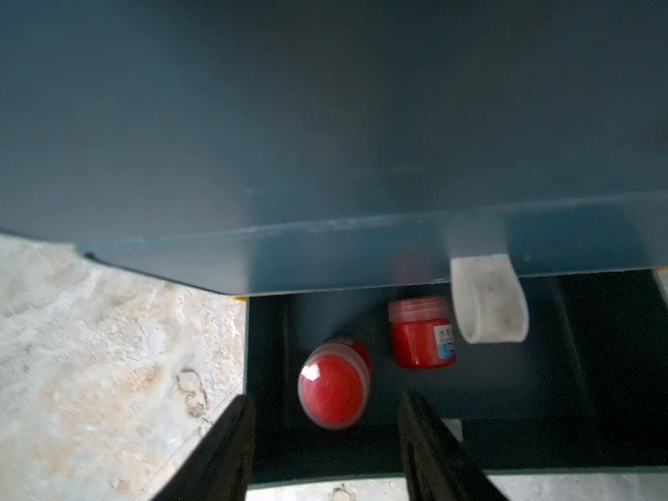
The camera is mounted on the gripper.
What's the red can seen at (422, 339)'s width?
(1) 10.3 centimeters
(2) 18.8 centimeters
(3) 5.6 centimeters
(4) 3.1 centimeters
4
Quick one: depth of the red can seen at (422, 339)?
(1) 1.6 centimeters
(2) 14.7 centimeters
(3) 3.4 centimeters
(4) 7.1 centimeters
2
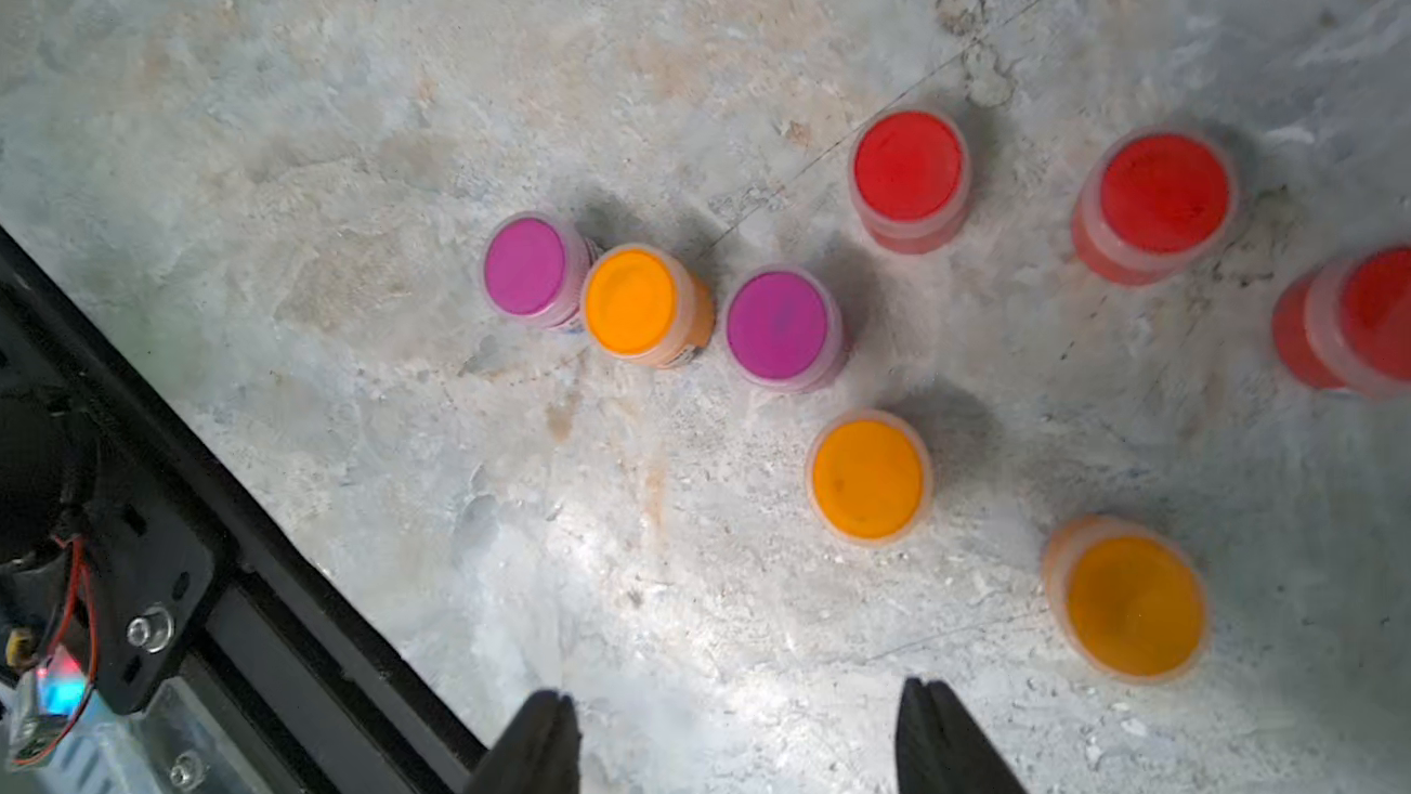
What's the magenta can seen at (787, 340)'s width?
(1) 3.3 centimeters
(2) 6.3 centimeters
1
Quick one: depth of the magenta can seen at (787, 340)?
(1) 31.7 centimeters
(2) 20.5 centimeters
2
